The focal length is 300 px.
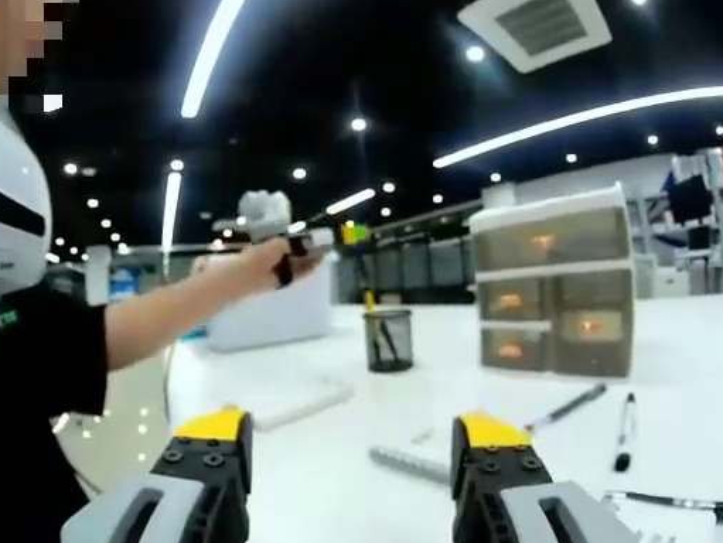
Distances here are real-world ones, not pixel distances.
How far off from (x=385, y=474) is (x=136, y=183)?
198.67 inches

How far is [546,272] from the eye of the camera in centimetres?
32.2

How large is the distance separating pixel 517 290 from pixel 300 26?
2434mm

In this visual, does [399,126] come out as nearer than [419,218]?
Yes

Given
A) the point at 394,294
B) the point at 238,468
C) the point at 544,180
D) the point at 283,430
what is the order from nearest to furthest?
1. the point at 238,468
2. the point at 283,430
3. the point at 544,180
4. the point at 394,294

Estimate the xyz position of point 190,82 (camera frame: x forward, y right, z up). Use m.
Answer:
(1.719, -1.323, 1.487)

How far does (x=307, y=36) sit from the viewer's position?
182.5 centimetres

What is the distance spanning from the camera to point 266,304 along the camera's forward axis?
0.760 meters

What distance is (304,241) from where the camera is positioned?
0.433 meters

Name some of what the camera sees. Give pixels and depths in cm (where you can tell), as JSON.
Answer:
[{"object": "desk", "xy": [337, 522], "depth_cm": 13.9}, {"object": "white box", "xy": [266, 313], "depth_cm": 76.1}, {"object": "black mesh pen cup", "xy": [388, 340]}, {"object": "spiral notebook", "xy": [408, 463], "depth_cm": 19.3}]

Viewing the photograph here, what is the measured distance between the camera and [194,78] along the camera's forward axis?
1.682 m

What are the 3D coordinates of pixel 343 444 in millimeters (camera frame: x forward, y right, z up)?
(246, -17, -161)

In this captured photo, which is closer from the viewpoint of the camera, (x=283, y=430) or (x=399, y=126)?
(x=283, y=430)

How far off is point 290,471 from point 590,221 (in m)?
0.400

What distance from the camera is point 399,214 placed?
5743 mm

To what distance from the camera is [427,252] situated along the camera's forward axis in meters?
5.503

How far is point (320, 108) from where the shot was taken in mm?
2900

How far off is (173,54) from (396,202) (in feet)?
14.983
